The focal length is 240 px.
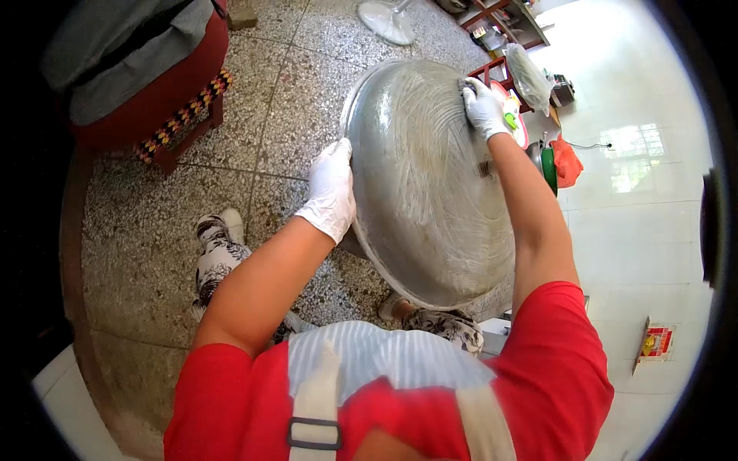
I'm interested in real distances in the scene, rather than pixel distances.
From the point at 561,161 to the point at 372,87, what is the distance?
100.7 cm

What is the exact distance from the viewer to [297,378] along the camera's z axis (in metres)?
0.172

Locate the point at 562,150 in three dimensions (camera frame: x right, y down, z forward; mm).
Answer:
(941, -364, 749)

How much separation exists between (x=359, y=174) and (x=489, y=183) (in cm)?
26.1

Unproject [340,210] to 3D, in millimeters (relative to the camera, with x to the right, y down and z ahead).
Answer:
(-21, -22, 271)

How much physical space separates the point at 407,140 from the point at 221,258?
0.296 meters

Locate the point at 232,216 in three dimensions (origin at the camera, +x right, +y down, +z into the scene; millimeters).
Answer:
(-383, -39, 640)

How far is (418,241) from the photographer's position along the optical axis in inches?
12.40

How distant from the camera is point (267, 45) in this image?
71.4 cm

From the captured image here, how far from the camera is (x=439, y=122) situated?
1.103 ft

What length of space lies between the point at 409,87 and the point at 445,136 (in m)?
0.097

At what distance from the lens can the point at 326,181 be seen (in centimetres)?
26.9

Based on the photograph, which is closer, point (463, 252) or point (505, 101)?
point (463, 252)

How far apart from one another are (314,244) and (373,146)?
14.9 cm

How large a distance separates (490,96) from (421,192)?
0.239 metres

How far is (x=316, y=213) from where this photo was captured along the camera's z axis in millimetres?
258

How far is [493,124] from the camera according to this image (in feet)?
1.023

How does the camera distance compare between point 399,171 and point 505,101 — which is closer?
point 399,171

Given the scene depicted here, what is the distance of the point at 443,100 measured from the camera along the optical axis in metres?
0.348

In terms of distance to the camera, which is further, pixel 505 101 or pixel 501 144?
pixel 505 101

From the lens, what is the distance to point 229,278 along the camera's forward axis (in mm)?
230
